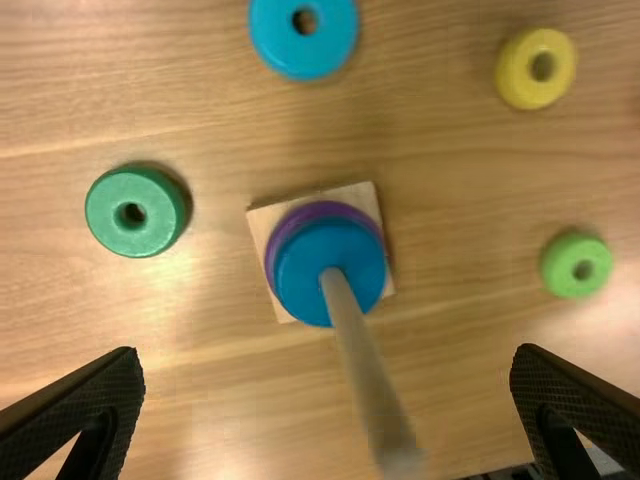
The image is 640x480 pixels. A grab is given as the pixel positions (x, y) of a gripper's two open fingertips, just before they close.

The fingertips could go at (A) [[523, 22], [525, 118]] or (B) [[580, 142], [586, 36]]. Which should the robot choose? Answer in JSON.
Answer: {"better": "A", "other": "misses"}

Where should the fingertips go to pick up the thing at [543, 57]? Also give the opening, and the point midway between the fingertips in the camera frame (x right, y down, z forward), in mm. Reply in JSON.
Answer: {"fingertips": [[526, 13], [526, 125]], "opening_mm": 69, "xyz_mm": [134, -110, 255]}

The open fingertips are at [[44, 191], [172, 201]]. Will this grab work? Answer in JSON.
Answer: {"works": false, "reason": "finger_hits_object"}

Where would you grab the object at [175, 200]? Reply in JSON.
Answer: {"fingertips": [[94, 158], [182, 257]]}

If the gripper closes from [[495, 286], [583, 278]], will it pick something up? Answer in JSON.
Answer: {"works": false, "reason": "finger_hits_object"}

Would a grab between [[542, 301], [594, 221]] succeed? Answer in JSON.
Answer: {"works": true}

